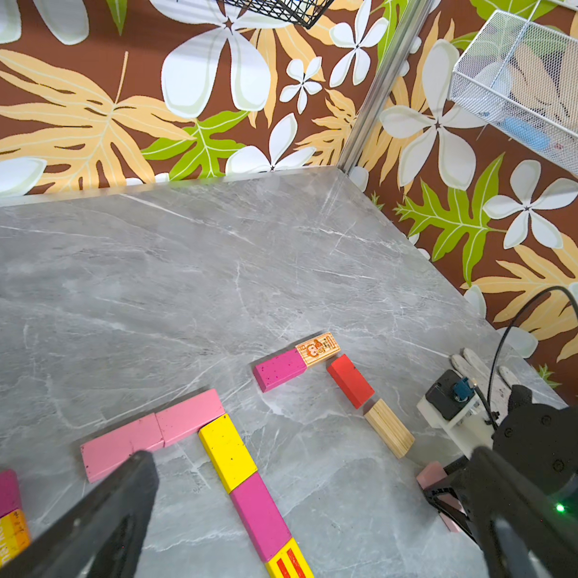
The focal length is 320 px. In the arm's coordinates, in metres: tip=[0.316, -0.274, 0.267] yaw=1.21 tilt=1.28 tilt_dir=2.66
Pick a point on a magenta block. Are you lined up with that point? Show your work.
Magenta block: pixel (252, 500)
Where the gripper would land if lowered vertically: (194, 572)
Offset right in the picture ≈ 0.038 m
Offset up in the picture ≈ 0.047 m
Picture right, in the arm's axes = (cos(yaw), sin(yaw)) = (cos(1.21), sin(1.21)) = (0.353, 0.936)
Picture up, in the arm's axes = (-sin(yaw), cos(yaw)) = (-0.936, 0.353)
Move = offset right · picture right + offset up · picture up = 0.038 · (0.353, 0.936) + 0.047 · (-0.936, 0.353) = (-0.031, 0.052) m
Goal = tip + move = (0.316, -0.274) + (-0.031, 0.052) = (0.285, -0.222) m
Length of the move = √((-0.031)² + 0.052²) = 0.061 m
Lined up (within 0.02 m)? 0.061 ≥ 0.02, so no
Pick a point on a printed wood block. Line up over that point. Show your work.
Printed wood block: pixel (397, 436)
Where the gripper would land if lowered vertically: (194, 572)
Offset right in the picture ≈ 0.204 m
Offset up in the picture ≈ 0.123 m
Picture right, in the arm's axes = (cos(yaw), sin(yaw)) = (cos(1.21), sin(1.21)) = (0.353, 0.936)
Picture up, in the arm's axes = (-sin(yaw), cos(yaw)) = (-0.936, 0.353)
Move = offset right · picture right + offset up · picture up = 0.204 · (0.353, 0.936) + 0.123 · (-0.936, 0.353) = (-0.043, 0.234) m
Goal = tip + move = (0.316, -0.274) + (-0.043, 0.234) = (0.273, -0.040) m
Length of the move = √((-0.043)² + 0.234²) = 0.238 m
Lined up before the move (within 0.02 m)? 0.238 ≥ 0.02, so no
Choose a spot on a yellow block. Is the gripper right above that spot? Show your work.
Yellow block: pixel (230, 456)
Where the gripper would land if lowered vertically: (194, 572)
Offset right in the picture ≈ 0.011 m
Offset up in the picture ≈ 0.080 m
Picture right, in the arm's axes = (cos(yaw), sin(yaw)) = (cos(1.21), sin(1.21)) = (0.353, 0.936)
Picture up, in the arm's axes = (-sin(yaw), cos(yaw)) = (-0.936, 0.353)
Move = offset right · picture right + offset up · picture up = 0.011 · (0.353, 0.936) + 0.080 · (-0.936, 0.353) = (-0.071, 0.039) m
Goal = tip + move = (0.316, -0.274) + (-0.071, 0.039) = (0.245, -0.235) m
Length of the move = √((-0.071)² + 0.039²) = 0.081 m
Lined up (within 0.02 m)? 0.081 ≥ 0.02, so no
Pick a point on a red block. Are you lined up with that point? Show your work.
Red block: pixel (342, 370)
Where the gripper would land if lowered vertically: (194, 572)
Offset right in the picture ≈ 0.136 m
Offset up in the picture ≈ 0.191 m
Picture right, in the arm's axes = (cos(yaw), sin(yaw)) = (cos(1.21), sin(1.21)) = (0.353, 0.936)
Picture up, in the arm's axes = (-sin(yaw), cos(yaw)) = (-0.936, 0.353)
Move = offset right · picture right + offset up · picture up = 0.136 · (0.353, 0.936) + 0.191 · (-0.936, 0.353) = (-0.131, 0.195) m
Goal = tip + move = (0.316, -0.274) + (-0.131, 0.195) = (0.185, -0.079) m
Length of the move = √((-0.131)² + 0.195²) = 0.235 m
Lined up (within 0.02 m)? 0.235 ≥ 0.02, so no
